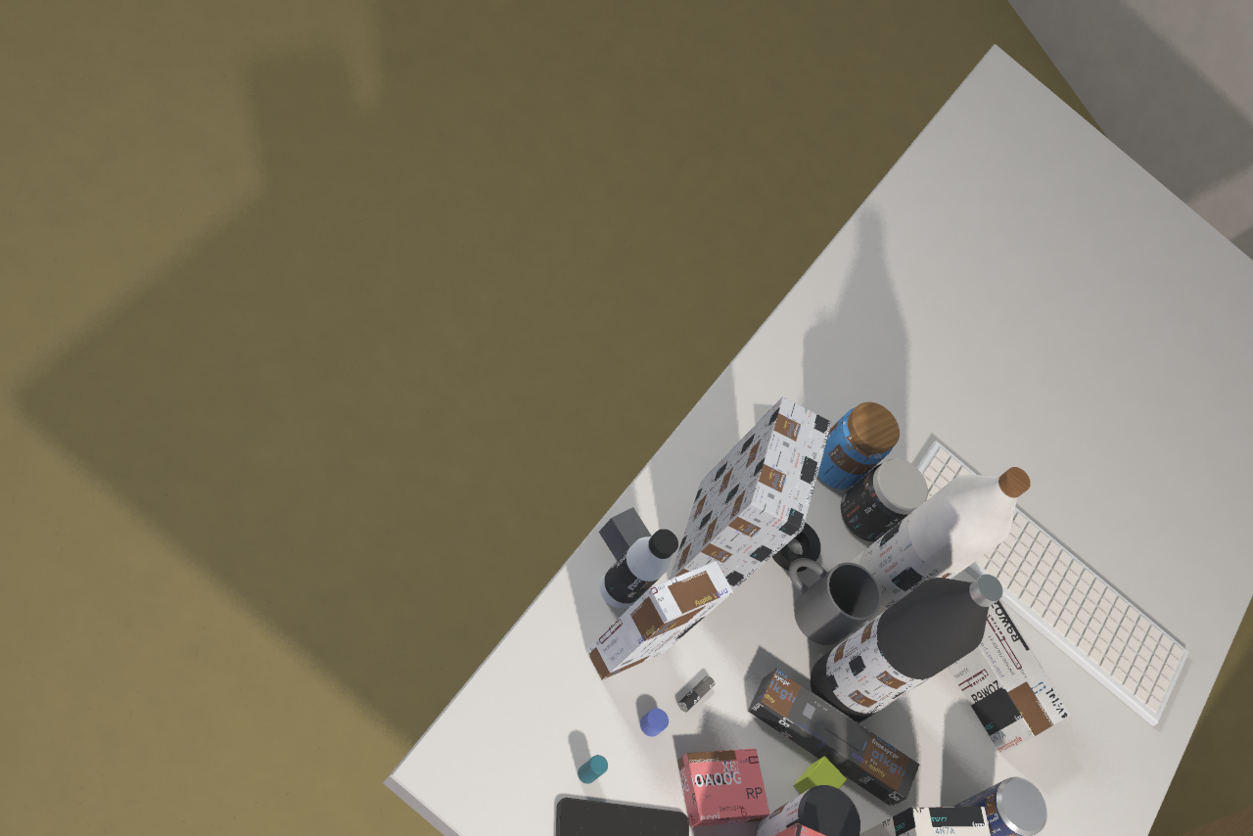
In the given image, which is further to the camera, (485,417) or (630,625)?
(485,417)

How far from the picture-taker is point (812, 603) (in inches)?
75.75

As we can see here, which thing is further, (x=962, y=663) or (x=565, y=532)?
(x=565, y=532)

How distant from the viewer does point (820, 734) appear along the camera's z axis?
1.85 meters

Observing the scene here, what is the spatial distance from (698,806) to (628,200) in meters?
1.85

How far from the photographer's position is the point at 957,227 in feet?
7.85

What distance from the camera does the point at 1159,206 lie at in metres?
2.60

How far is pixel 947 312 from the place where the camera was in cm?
230.0

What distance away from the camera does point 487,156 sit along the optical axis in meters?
3.30

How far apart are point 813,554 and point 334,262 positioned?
1.37 meters

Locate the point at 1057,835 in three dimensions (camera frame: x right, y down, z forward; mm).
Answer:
(514, 497, 1957)

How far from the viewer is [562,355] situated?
10.294 feet

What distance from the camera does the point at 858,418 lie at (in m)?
2.00

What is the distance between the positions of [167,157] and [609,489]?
3.321ft

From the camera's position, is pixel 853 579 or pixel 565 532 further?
pixel 565 532

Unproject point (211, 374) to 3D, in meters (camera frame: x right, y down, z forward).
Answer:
(-0.714, -0.075, 2.830)

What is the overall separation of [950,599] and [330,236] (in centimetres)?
169.9
